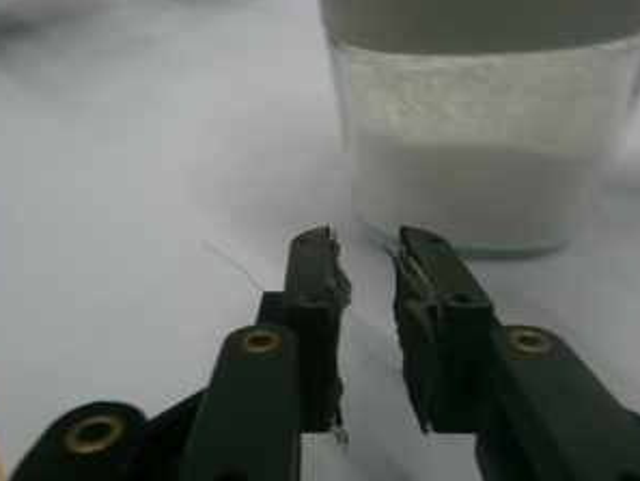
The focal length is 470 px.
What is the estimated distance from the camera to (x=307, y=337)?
78 millimetres

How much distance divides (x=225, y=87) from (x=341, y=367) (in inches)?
6.09

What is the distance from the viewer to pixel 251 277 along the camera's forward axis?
0.505ft

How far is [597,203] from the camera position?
0.147 metres

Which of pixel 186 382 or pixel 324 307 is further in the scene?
pixel 186 382

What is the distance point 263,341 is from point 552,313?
9.2cm

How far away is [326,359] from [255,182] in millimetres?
115

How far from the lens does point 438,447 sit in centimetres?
11.3

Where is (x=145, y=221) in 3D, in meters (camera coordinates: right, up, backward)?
(-0.067, 0.007, -0.179)

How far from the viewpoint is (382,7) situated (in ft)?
0.287

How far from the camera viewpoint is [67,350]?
5.87 inches

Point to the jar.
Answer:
[488, 132]

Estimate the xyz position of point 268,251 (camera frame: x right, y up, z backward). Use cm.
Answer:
(-1.8, -0.4, -15.9)

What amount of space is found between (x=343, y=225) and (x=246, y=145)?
6.3 centimetres

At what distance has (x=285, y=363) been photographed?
0.214 feet

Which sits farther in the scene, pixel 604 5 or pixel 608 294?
pixel 608 294

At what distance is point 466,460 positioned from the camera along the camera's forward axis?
0.110 m

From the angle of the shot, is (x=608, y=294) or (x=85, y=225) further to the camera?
(x=85, y=225)
